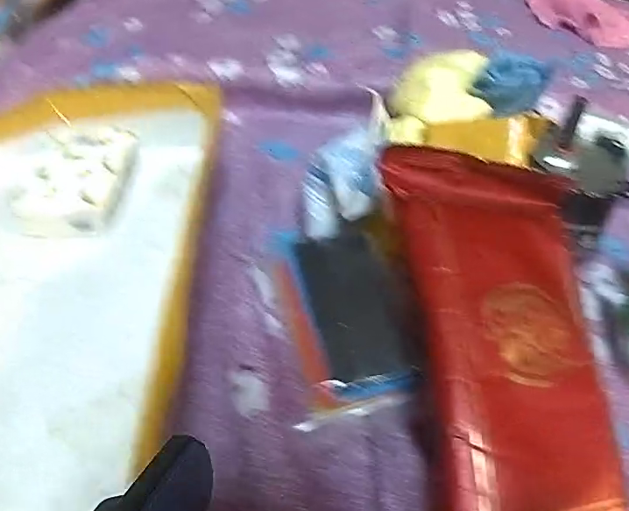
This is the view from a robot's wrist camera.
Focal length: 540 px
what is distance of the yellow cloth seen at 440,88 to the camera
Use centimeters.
28.4 cm.
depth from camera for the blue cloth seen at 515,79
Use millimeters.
277 mm.
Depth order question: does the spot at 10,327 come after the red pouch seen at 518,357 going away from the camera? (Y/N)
Y.
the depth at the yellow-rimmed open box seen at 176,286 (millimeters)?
183 mm.
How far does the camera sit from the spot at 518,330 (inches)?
6.7 in.
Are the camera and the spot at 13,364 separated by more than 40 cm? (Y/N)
N.
